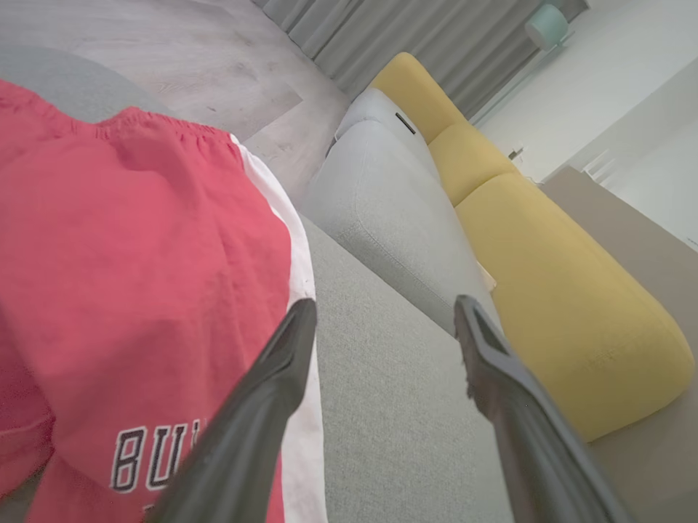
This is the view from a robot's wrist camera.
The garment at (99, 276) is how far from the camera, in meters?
0.137

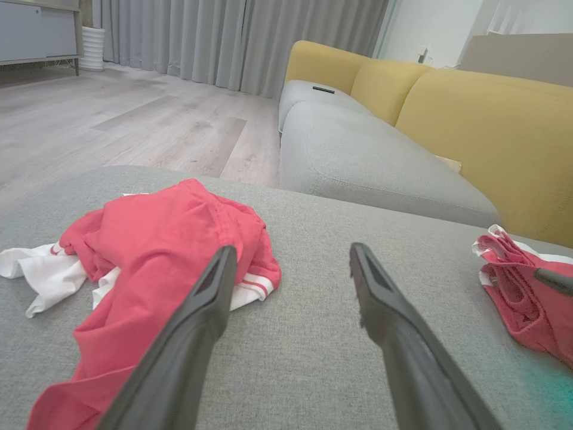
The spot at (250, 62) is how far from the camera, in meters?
3.469

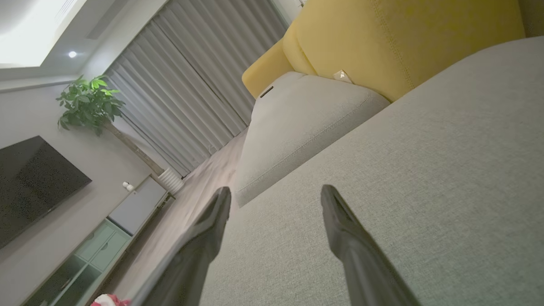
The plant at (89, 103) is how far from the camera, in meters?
2.896

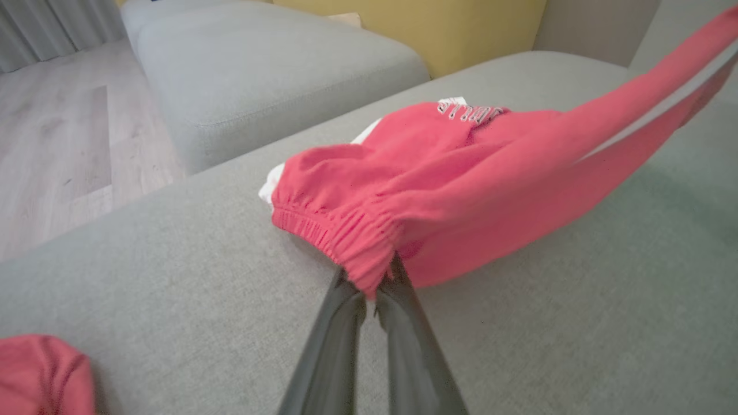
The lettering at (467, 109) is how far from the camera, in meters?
0.252

